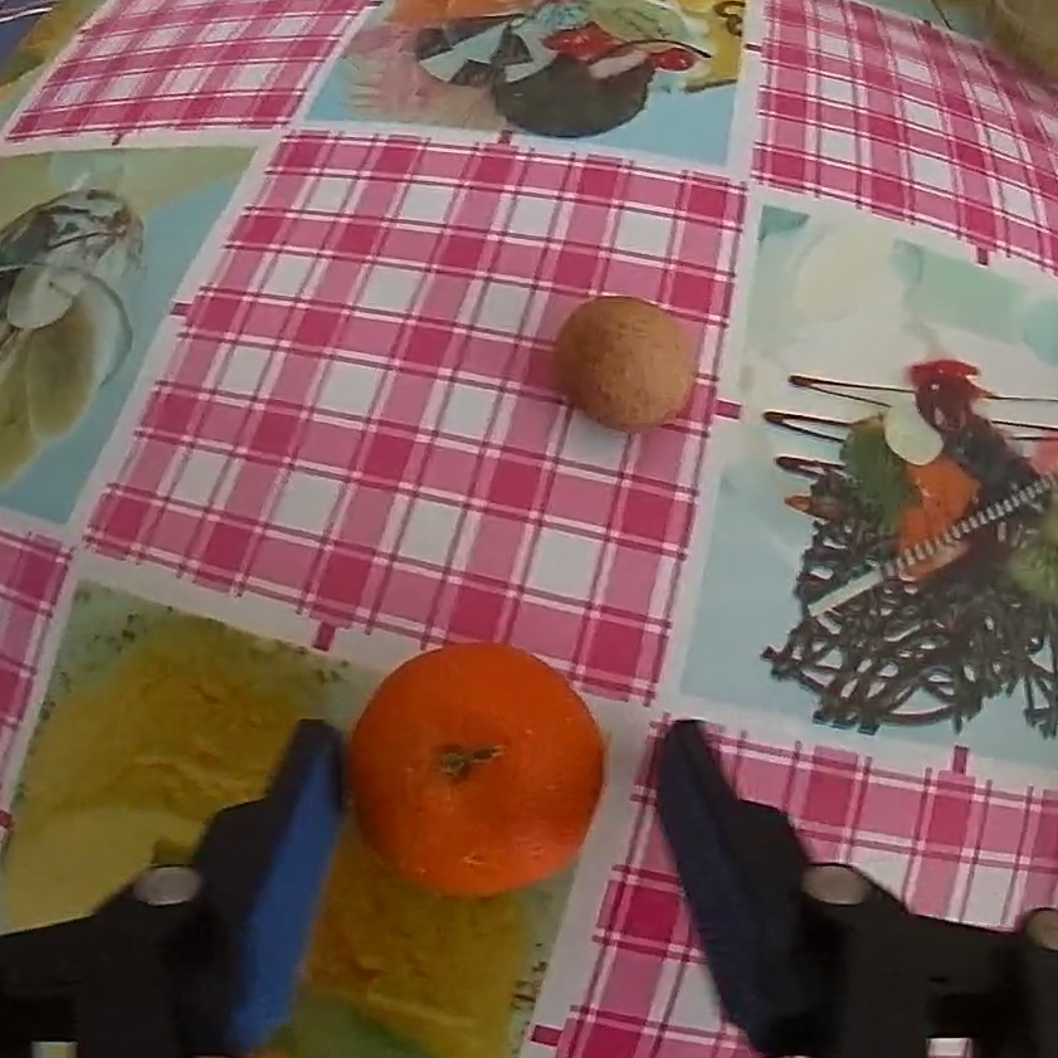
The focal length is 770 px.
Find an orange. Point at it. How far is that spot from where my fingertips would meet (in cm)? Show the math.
Where the fingertips would meet: pixel (499, 754), depth: about 12.9 cm
Orange: pixel (471, 746), depth: about 10.1 cm
Forward = object depth - fingertip depth = 10.1 - 12.9 = -2.8 cm
Right of the fingertips: about -0.4 cm
Down from the fingertips: about -0.9 cm
Total distance = sqrt(forward^2 + right^2 + down^2) = sqrt((-2.8)^2 + (-0.4)^2 + (-0.9)^2) = 3.0 cm
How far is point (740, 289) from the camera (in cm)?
15.6
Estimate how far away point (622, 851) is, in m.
0.12
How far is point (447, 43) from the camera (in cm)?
19.0
